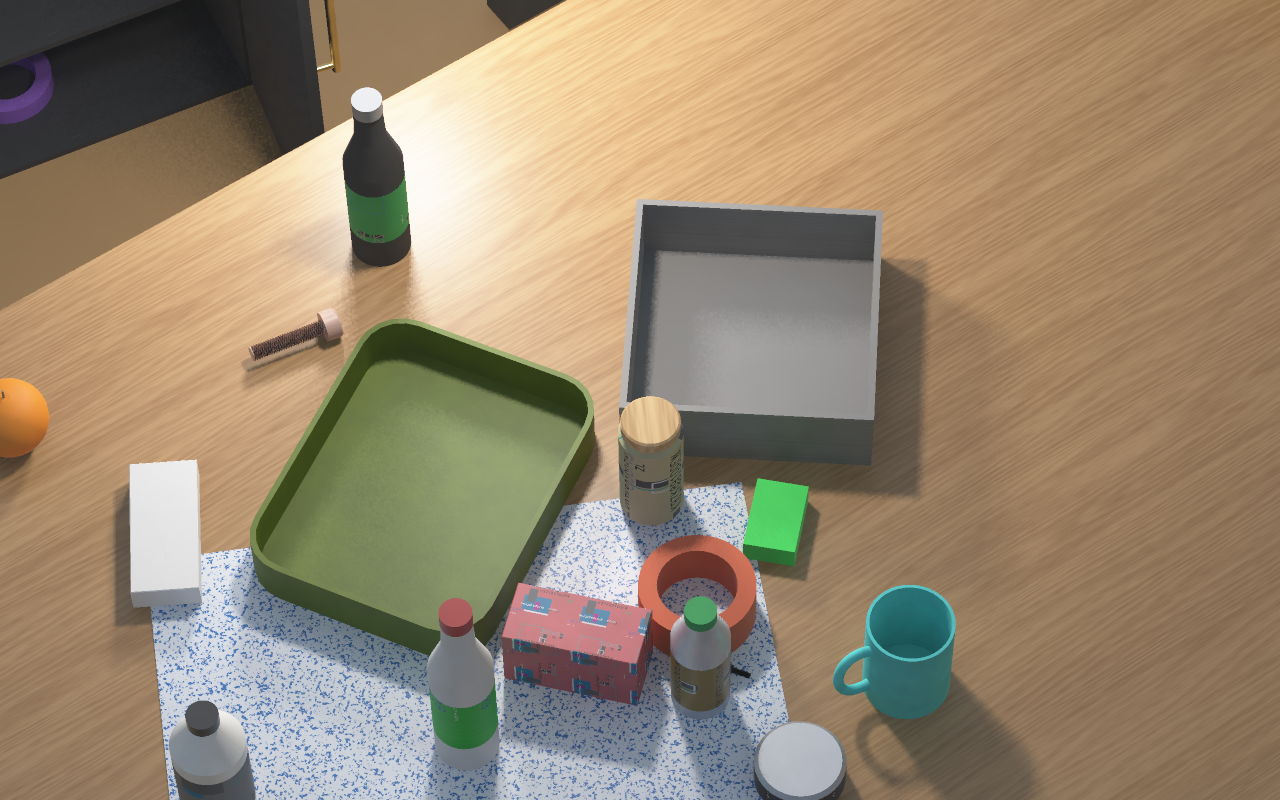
Prompt: Quick one: depth of the bin at (757, 327)?
Response: 4.08 metres

Prompt: Can you tell how far the spot at pixel (519, 296) is from the camera?
Response: 4.10 metres

Prompt: How far are the spot at pixel (719, 665) and the spot at pixel (587, 620) from each other?
Response: 0.13 metres

Prompt: Distance between the bottle at (375, 185) and the box at (577, 644) please
Response: 0.53 metres

